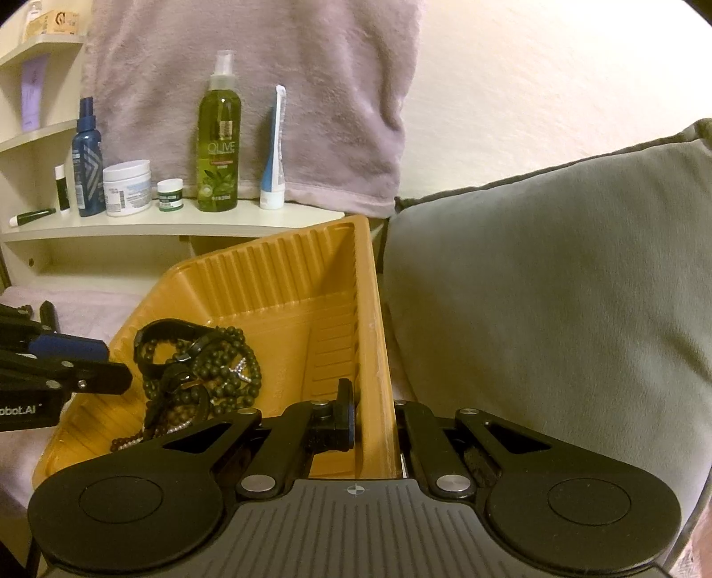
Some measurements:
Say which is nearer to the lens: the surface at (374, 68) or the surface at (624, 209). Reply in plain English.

The nearer to the camera, of the surface at (374, 68) and the surface at (624, 209), is the surface at (624, 209).

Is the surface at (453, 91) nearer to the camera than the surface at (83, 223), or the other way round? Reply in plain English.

Between the surface at (83, 223) and the surface at (453, 91), the lens is nearest to the surface at (83, 223).

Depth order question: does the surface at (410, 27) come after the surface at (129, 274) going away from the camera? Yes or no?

No

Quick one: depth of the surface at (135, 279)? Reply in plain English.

The picture puts the surface at (135, 279) at a depth of 37 centimeters.

